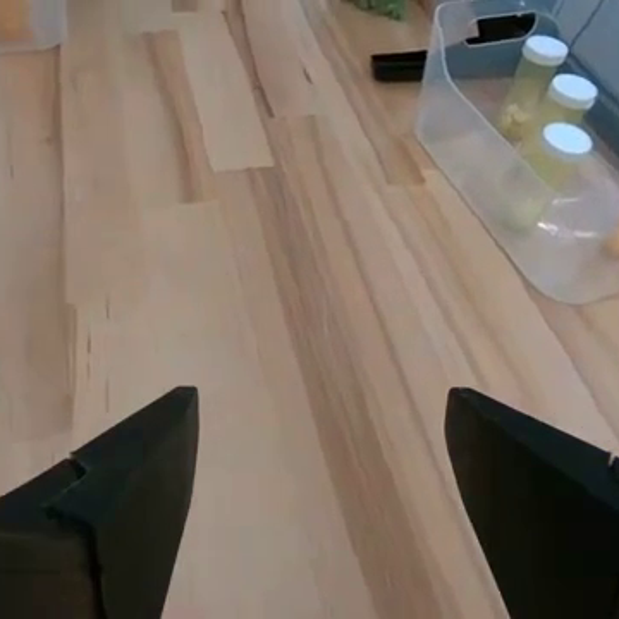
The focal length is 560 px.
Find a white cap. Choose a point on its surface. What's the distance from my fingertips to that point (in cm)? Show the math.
Where the fingertips would meet: pixel (332, 408), depth ≈ 10.9 cm
White cap: pixel (545, 50), depth ≈ 35.3 cm
Forward = object depth - fingertip depth = 35.3 - 10.9 = 24.4 cm
Right of the fingertips ≈ 16.1 cm
Down from the fingertips ≈ -18.7 cm
Total distance = √(forward² + right² + down²) = √(24.4² + 16.1² + (-18.7)²) = 34.7 cm
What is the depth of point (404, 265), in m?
0.33
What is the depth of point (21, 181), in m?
0.34
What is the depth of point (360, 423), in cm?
26.7
